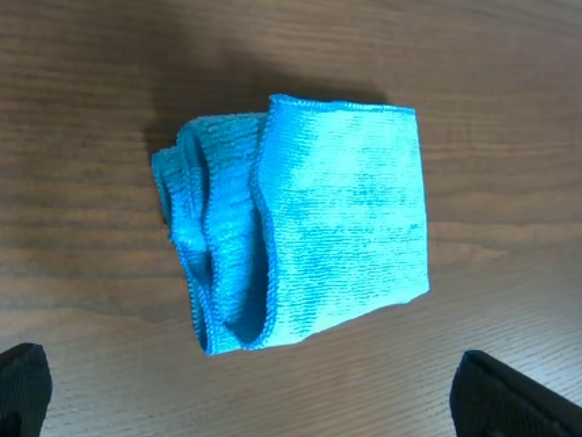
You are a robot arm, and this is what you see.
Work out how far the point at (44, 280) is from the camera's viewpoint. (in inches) 7.7in.
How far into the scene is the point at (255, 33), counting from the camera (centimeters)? 26.5cm.
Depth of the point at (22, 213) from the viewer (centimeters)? 19.4cm.
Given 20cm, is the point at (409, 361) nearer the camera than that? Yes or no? No.
